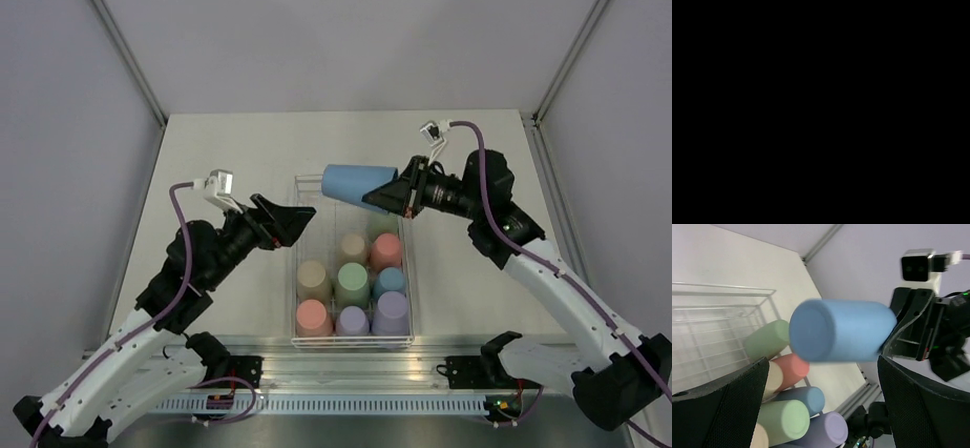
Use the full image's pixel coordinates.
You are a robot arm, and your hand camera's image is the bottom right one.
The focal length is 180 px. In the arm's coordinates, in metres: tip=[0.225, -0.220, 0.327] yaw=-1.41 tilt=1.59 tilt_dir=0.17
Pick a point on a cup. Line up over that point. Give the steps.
Cup: pixel (844, 336)
Where the gripper would land: (702, 432)
Gap right in the picture ≈ 0.015 m
Gap up in the picture ≈ 0.026 m
Picture right, in the arm's axes = (cos(yaw), sin(yaw)) = (cos(-1.41), sin(-1.41)) = (0.160, -0.987)
Picture up, in the arm's axes = (-sin(yaw), cos(yaw)) = (0.987, 0.160)
Move = gap right * picture right + gap up * picture up = 0.015 * (0.160, -0.987) + 0.026 * (0.987, 0.160) = (0.028, -0.011) m
Goal = tip + move = (0.225, -0.220) + (0.028, -0.011) = (0.253, -0.231) m
Length of the move = sqrt(0.028^2 + (-0.011)^2) = 0.030 m
Lined up already (within 0.02 m)? 0.030 >= 0.02, so no
